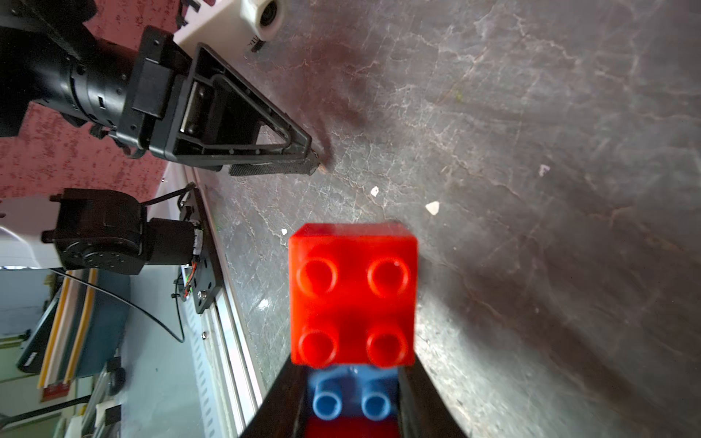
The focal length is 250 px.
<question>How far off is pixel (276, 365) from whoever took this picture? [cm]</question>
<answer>24.1 cm</answer>
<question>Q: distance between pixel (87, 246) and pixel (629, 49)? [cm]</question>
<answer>45.1 cm</answer>
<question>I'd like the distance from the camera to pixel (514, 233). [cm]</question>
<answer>13.3 cm</answer>
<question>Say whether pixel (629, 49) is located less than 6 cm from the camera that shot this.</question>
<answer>Nope</answer>
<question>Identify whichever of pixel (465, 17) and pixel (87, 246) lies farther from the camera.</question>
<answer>Pixel (87, 246)</answer>
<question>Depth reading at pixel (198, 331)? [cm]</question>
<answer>35.2 cm</answer>
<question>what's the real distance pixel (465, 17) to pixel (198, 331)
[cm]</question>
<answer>44.5 cm</answer>
